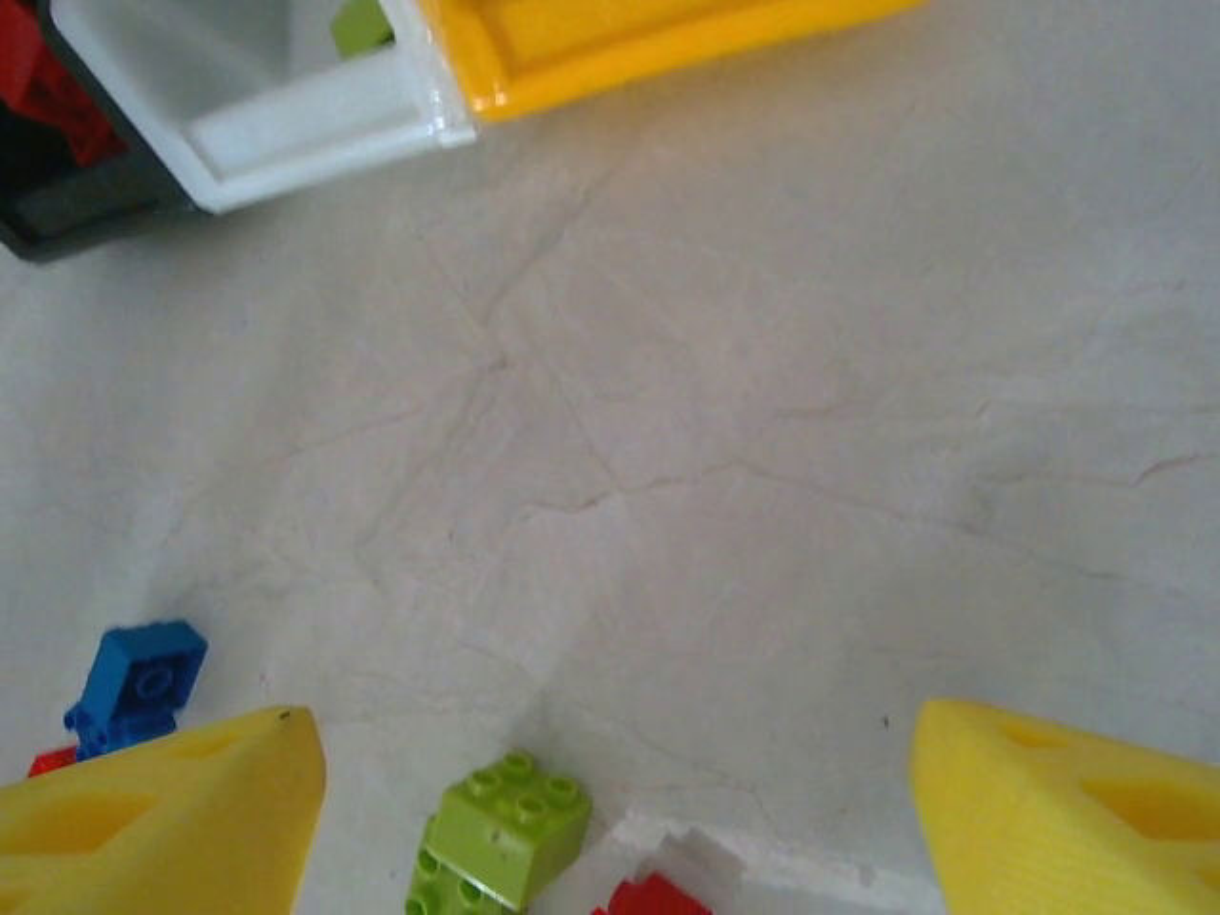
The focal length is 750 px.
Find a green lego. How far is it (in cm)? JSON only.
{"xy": [509, 824], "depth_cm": 19.7}
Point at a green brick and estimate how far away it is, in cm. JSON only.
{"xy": [433, 881], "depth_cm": 21.8}
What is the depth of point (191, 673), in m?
0.300
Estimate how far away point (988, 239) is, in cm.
17.6
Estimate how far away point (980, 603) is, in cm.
17.3
